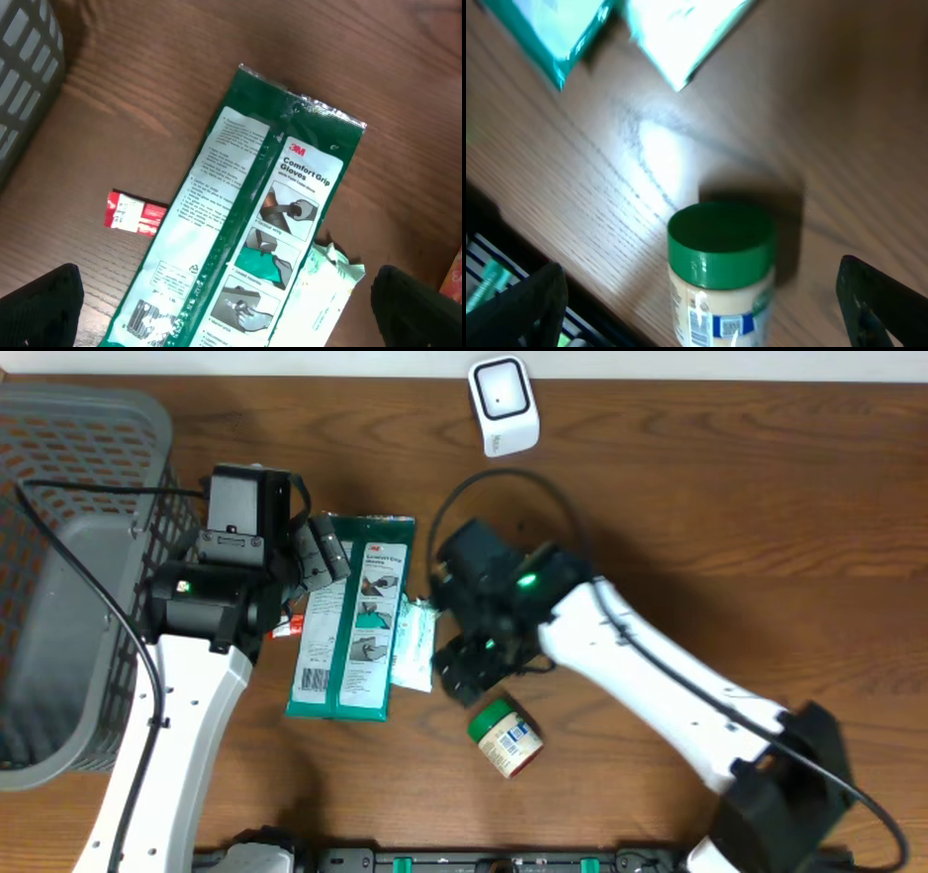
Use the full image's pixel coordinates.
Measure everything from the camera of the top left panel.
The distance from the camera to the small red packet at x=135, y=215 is 12.0 in.
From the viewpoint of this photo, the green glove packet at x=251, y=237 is 11.5 in away.
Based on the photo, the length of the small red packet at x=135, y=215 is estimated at 2.1 in.
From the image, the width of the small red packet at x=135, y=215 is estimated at 1.3 in.
